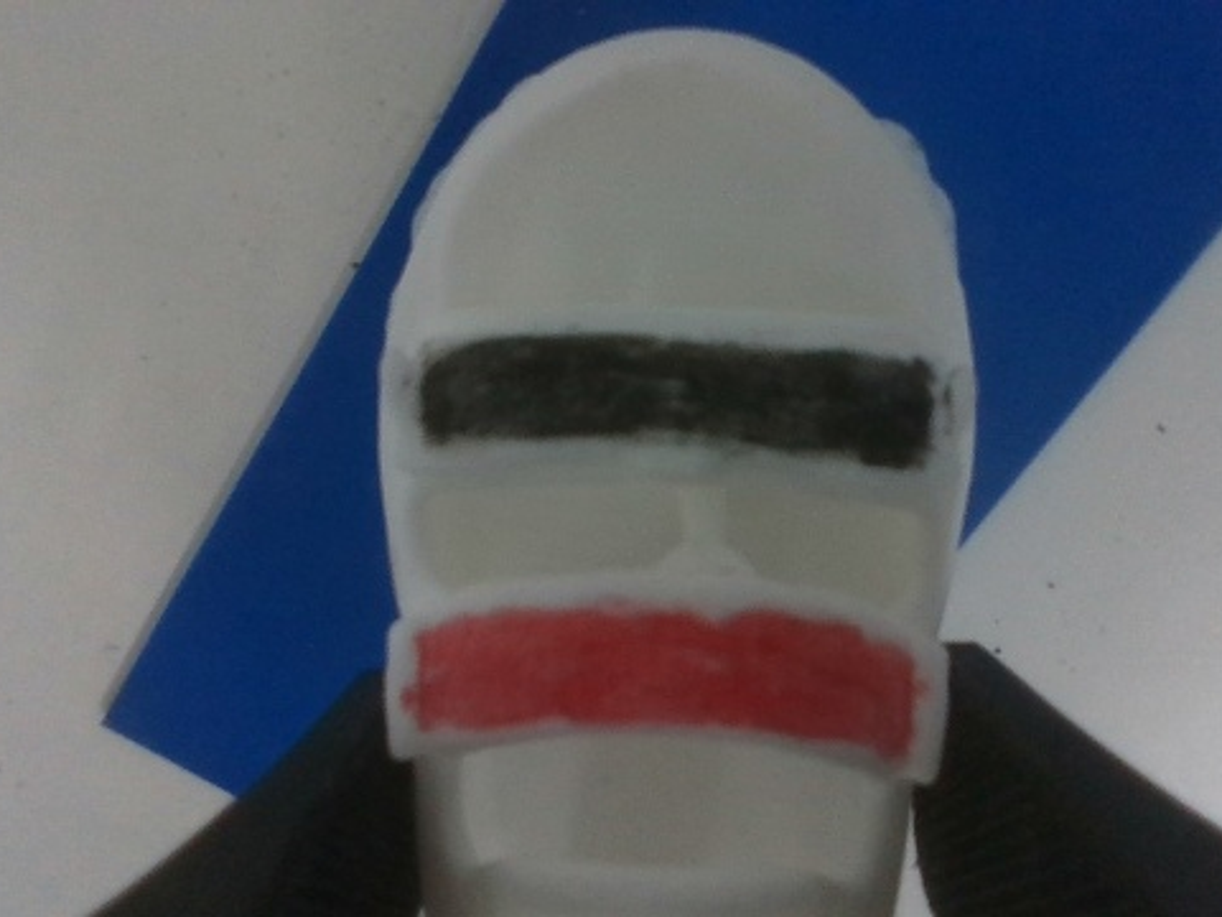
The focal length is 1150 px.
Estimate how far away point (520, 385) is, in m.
0.091
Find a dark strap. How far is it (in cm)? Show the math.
Pixel: (678, 403)
Edge pixels: (421, 383), (932, 411)
Size in pixels = √((932 - 421)² + (411 - 383)²) = 512 px
Physical size ≈ 4.3 cm
Distance = focal length · physical size / size in pixels = 1150 · 4.3 / 512 = 9.7 cm
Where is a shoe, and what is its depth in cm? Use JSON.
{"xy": [678, 485], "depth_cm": 9.0}
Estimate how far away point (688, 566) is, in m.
0.090
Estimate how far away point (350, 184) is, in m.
0.173
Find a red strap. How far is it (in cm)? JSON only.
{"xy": [665, 676], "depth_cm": 8.7}
